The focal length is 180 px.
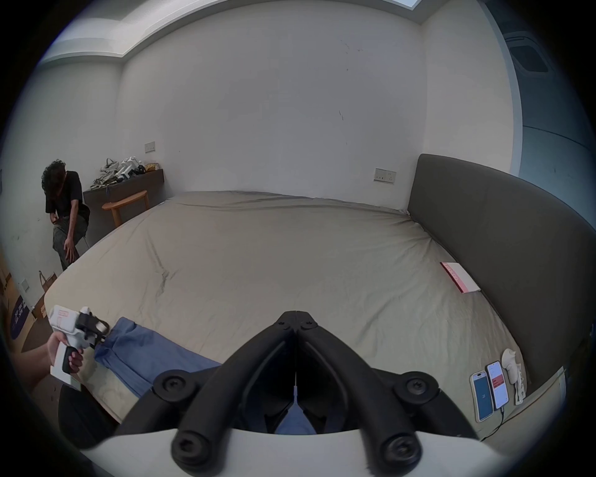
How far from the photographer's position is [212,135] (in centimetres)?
116.8

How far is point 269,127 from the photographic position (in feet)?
3.686

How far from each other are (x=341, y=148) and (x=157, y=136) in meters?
1.726

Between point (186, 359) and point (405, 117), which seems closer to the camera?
point (186, 359)

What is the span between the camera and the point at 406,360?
303mm

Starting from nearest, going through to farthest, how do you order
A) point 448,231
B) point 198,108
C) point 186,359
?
point 186,359, point 448,231, point 198,108

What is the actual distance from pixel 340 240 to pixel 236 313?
1.815 ft

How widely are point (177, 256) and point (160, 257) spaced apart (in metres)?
0.080

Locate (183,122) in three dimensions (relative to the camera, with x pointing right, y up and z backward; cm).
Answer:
(-100.4, 101.7, -110.7)

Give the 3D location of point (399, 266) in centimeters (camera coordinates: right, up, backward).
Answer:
(40.9, -11.1, -63.5)

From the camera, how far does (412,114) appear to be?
93.3 centimetres

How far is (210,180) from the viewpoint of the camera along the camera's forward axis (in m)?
1.357

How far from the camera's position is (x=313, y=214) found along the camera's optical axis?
104.3 cm

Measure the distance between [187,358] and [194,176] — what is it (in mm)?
1519

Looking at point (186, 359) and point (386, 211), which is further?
point (386, 211)

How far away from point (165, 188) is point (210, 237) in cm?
128.4

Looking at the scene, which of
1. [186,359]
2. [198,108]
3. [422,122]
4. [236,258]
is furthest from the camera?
[198,108]

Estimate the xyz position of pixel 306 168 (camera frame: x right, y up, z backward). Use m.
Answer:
(0.060, 0.530, -1.252)

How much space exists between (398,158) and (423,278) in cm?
98.9

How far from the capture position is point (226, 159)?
1.259 meters

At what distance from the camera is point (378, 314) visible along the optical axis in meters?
0.436

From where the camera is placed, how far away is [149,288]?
1.402 ft

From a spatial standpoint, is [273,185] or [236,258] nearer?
[236,258]
